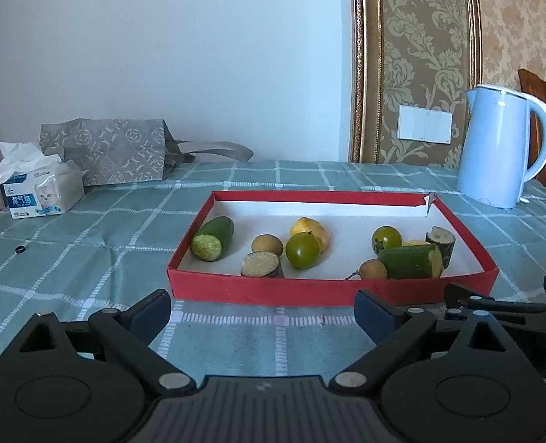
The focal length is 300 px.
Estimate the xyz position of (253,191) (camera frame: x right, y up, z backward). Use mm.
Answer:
(-26, 41, -409)

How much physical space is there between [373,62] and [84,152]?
69.2 centimetres

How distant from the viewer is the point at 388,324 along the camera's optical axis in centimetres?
9.9

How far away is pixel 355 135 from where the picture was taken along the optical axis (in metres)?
0.722

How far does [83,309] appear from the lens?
0.756ft

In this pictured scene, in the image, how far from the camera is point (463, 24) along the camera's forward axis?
23.26 inches

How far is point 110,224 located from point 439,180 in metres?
0.638

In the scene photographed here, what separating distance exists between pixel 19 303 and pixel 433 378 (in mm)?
352

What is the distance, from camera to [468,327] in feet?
0.249

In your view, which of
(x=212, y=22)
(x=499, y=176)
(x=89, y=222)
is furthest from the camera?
(x=212, y=22)

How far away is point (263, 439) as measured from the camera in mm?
43

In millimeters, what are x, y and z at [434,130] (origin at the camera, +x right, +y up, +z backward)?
(453, 252, -726)

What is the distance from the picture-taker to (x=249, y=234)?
0.363 meters

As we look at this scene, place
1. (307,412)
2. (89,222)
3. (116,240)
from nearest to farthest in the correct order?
(307,412) → (116,240) → (89,222)

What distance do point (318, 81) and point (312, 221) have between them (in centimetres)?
57.5

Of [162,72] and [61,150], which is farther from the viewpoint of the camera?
[162,72]

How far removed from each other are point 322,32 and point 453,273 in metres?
0.706

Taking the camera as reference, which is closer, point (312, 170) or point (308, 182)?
point (308, 182)

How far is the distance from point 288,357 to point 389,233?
6.90 inches

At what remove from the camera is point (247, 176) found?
573 millimetres

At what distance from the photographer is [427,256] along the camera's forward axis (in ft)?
0.751

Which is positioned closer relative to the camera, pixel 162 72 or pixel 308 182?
pixel 308 182

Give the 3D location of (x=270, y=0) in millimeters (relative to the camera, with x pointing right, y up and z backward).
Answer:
(-2, 599, -651)
